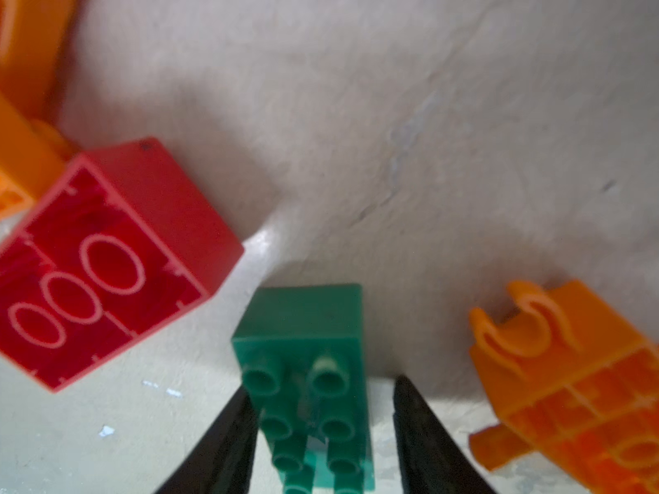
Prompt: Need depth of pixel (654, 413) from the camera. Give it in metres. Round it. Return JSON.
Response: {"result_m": 0.06}

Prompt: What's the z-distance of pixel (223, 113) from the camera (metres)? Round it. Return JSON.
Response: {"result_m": 0.06}

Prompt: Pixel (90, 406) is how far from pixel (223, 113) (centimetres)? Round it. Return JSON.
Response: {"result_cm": 13}

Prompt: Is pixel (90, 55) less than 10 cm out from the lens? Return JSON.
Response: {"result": true}

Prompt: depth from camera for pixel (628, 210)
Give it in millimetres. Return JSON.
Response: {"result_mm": 64}

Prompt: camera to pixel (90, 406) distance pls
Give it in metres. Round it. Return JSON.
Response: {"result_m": 0.12}

